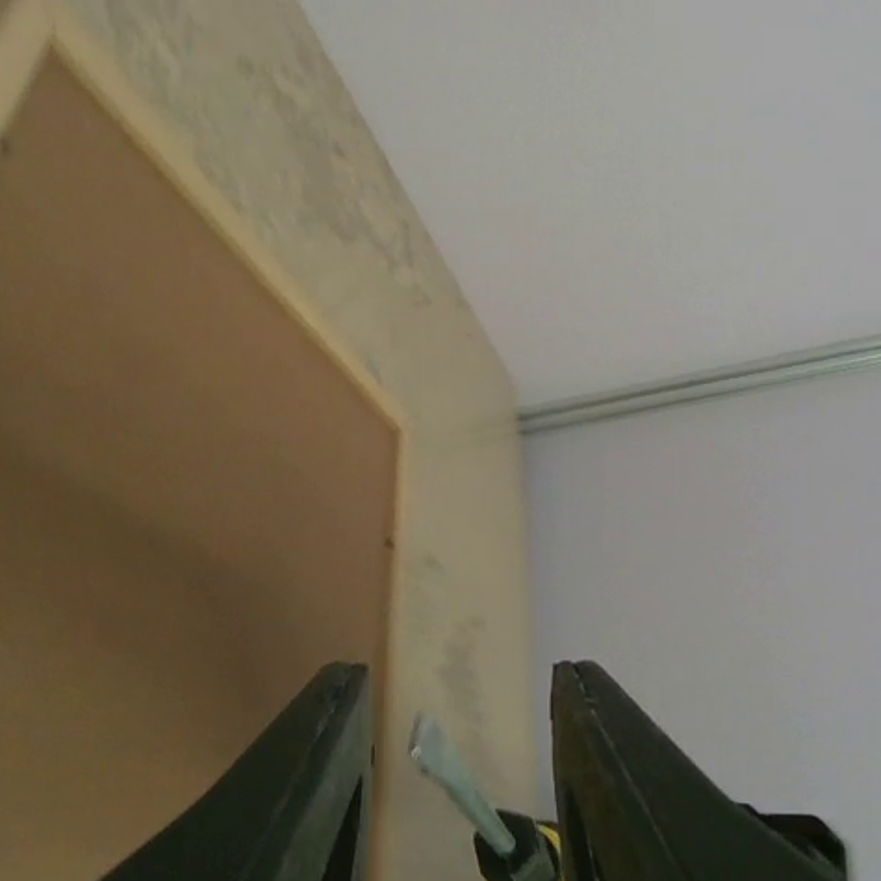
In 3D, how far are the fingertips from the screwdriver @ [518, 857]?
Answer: ~5.0 cm
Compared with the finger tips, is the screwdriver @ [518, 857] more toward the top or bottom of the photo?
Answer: bottom
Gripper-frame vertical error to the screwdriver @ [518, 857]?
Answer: down 4.8 cm
